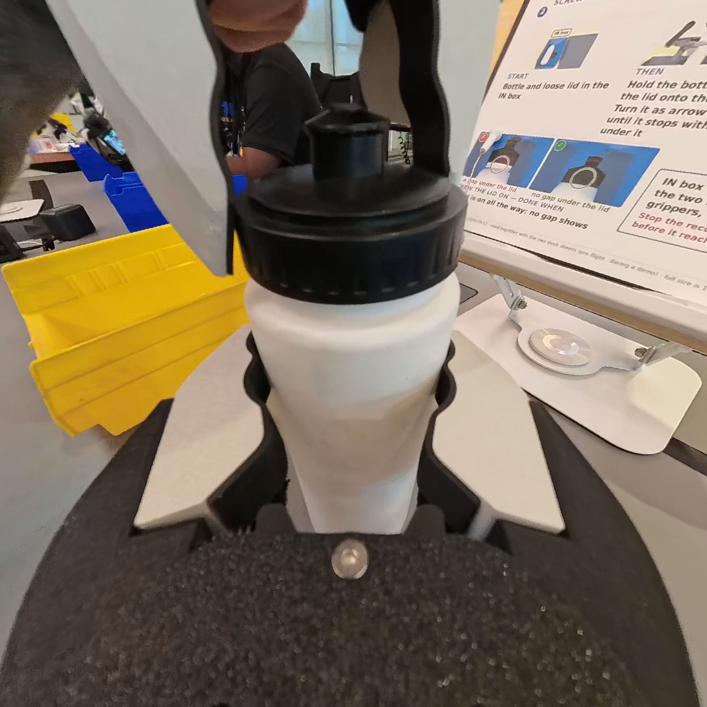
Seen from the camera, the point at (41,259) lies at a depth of 0.317 m.
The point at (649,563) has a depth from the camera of 0.053 m.
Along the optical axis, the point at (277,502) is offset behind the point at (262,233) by 0.148 m.
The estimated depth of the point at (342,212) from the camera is 0.064 m.
